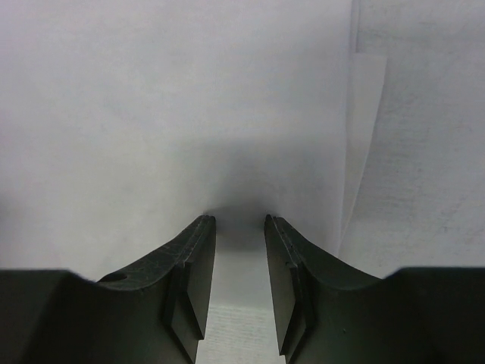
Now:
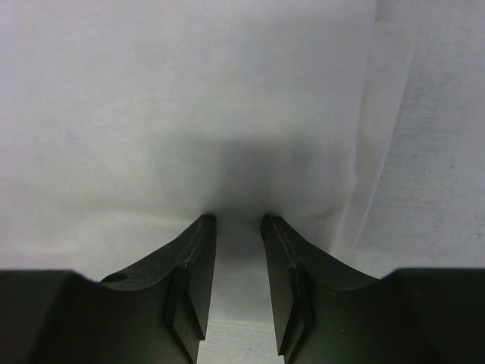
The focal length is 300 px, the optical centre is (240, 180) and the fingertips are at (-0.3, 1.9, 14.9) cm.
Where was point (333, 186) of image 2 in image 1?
[324, 185]
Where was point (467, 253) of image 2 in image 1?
[437, 244]
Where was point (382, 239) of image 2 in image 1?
[365, 231]
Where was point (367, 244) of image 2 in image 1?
[352, 236]
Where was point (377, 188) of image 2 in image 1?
[360, 187]
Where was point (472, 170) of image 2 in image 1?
[436, 173]
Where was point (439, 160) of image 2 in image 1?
[410, 164]
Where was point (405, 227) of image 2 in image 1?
[383, 221]
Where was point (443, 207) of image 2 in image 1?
[415, 204]
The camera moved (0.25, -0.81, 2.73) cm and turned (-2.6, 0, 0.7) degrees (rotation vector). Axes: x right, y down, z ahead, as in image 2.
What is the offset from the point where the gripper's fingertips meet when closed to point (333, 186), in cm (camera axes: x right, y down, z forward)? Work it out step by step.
In image 1: (324, 185)
Lens distortion: small
Without the rotation = (324, 185) rotated by (2.6, 0, -0.7) degrees = (324, 170)
Parallax in y = 170 − 186 = -16 px
Pixels from centre = 170 − 180 = -10 px
Depth = (focal length × move down − pixels from centre × move ahead) / parallax = (300 × (-0.81) − (-10) × 2.73) / (-16) = (-243 − (-27.3)) / (-16) = -215.7 / (-16) = 13.5 cm
Right of the camera = (x − centre x) × depth / focal length = (333 − 240) × 13.5 / 300 = 4.2 cm
Down from the camera = (y − centre y) × depth / focal length = (186 − 180) × 13.5 / 300 = 0.3 cm
Offset = (right, down, depth) − fingertips = (4.2, 0.3, 13.5) − (-0.3, 1.9, 14.9) = (4.5, -1.6, -1.4) cm
If I closed now, would that point be between the fingertips? no
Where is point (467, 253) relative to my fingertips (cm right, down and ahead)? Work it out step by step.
In image 1: (437, 244)
Lens distortion: small
Without the rotation = (437, 244) rotated by (2.6, 0, -0.7) degrees = (436, 228)
Parallax in x = 436 − 467 = -31 px
Pixels from centre = 436 − 240 = 196 px
Depth = (focal length × move right − pixels from centre × move ahead) / parallax = (300 × 0.25 − 196 × 2.73) / (-31) = (75 − 535.08) / (-31) = -460.08 / (-31) = 14.8 cm
Right of the camera ≈ 11.4 cm
Down from the camera ≈ 3.6 cm
Offset = (right, down, depth) − fingertips = (11.4, 3.6, 14.8) − (-0.3, 1.9, 14.9) = (11.7, 1.7, -0.1) cm
If I closed now, would that point be between the fingertips? no
